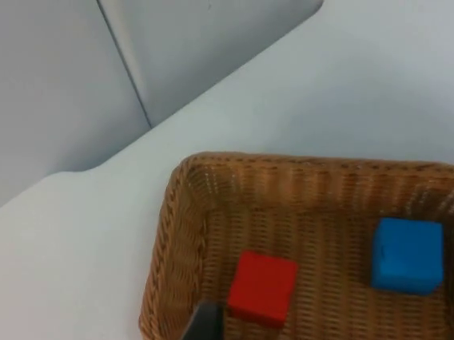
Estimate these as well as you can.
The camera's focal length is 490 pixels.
Q1. From this photo, how wide is the red cube at pixel (262, 286)? Report lengths in centimetres.
A1. Something like 4.9 cm.

Q2. How far off is the red cube at pixel (262, 286) from the blue cube at pixel (408, 254)? Report lengths in centimetres.
A2. It's about 12.2 cm.

Q3. depth from camera for the red cube at pixel (262, 286)
Report lengths in centimetres.
A3. Close to 40.8 cm.

